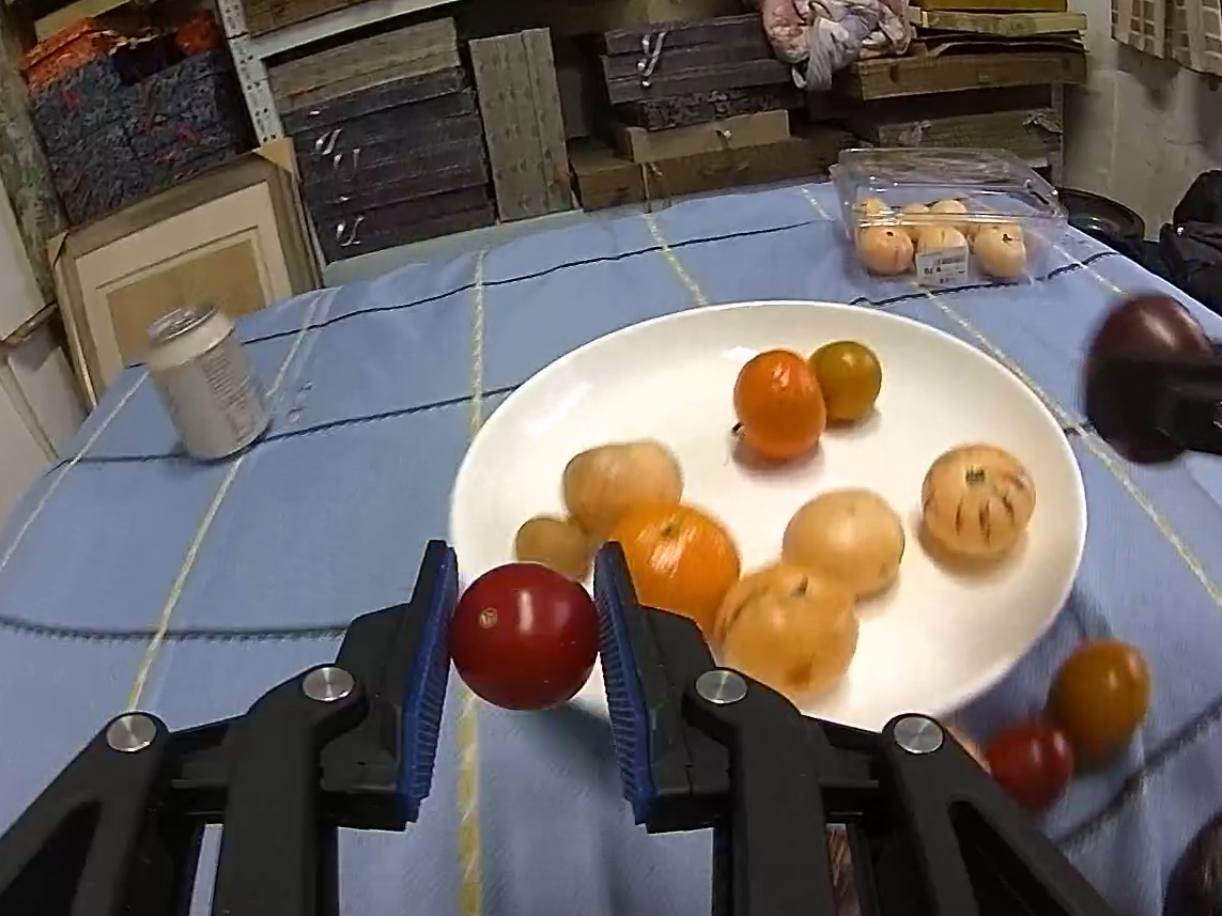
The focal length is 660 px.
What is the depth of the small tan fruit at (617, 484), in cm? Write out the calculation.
Physical size ≈ 4.4 cm
Edges: (567, 509), (674, 456)
Apparent size = sqrt((674 - 567)^2 + (509 - 456)^2) = 119 px
Depth = focal length * physical size / apparent size = 660 * 4.4 / 119 = 24.4 cm
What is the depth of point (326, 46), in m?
1.161
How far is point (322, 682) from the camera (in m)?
0.078
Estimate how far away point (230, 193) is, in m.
1.171
